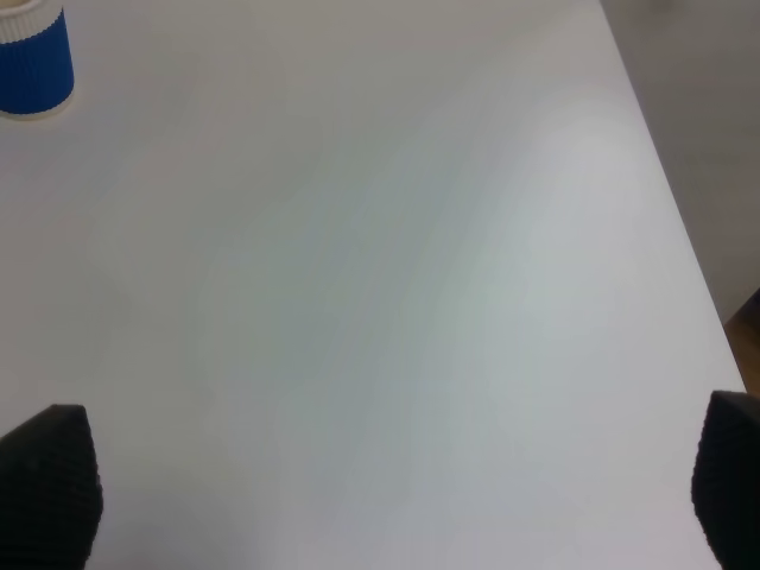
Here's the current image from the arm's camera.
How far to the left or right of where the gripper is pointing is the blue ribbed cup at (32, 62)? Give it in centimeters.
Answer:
Left by 18.4 cm.
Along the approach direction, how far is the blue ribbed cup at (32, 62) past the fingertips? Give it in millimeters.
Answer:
Approximately 297 mm.
